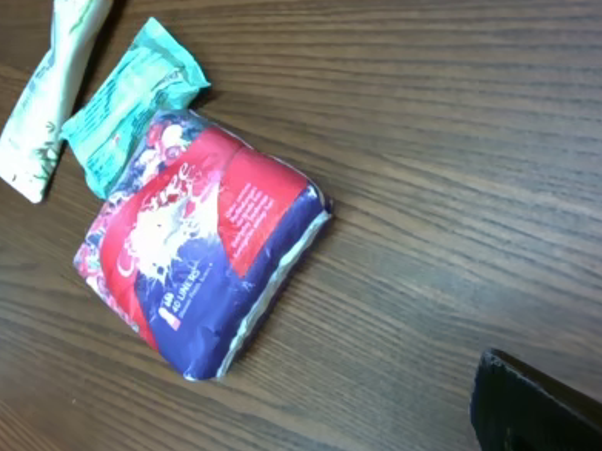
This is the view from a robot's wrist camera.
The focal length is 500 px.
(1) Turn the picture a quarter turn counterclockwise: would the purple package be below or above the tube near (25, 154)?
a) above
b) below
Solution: a) above
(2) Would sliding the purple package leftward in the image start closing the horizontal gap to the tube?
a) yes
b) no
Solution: a) yes
